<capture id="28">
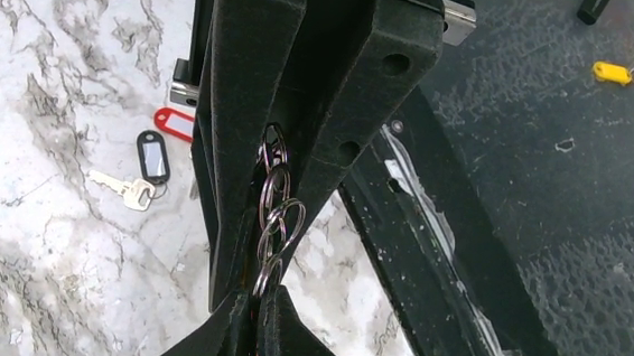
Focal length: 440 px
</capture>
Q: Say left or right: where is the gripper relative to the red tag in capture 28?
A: right
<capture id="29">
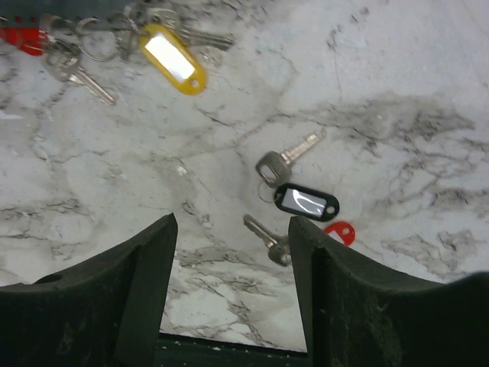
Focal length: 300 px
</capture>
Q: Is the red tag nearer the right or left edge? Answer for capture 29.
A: right
